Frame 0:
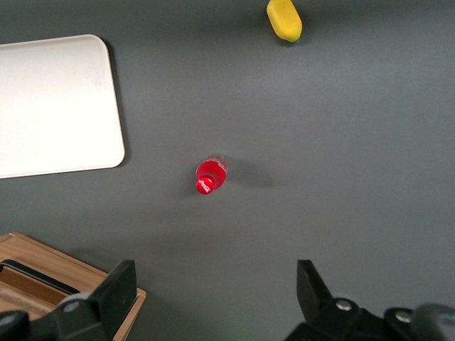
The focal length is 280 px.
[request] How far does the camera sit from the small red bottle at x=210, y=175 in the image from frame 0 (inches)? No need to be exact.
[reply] 17 in
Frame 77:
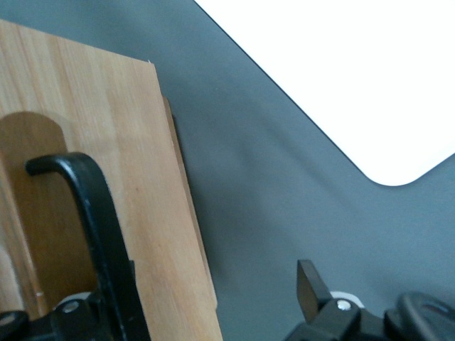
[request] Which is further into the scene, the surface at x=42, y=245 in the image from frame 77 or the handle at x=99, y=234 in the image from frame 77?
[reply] the surface at x=42, y=245 in the image from frame 77
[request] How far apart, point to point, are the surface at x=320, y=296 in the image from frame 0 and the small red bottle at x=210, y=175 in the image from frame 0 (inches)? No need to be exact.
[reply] 13 in
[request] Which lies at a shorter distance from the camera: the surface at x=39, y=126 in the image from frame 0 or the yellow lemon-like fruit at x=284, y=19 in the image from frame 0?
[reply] the yellow lemon-like fruit at x=284, y=19 in the image from frame 0
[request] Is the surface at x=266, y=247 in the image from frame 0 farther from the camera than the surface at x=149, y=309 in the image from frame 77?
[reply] yes
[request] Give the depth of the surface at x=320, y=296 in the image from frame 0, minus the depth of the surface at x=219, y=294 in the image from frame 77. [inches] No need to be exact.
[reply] -13 in
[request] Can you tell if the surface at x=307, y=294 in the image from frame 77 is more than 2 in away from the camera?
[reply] yes
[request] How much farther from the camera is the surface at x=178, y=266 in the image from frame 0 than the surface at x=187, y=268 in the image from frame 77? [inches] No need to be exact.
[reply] 16 in
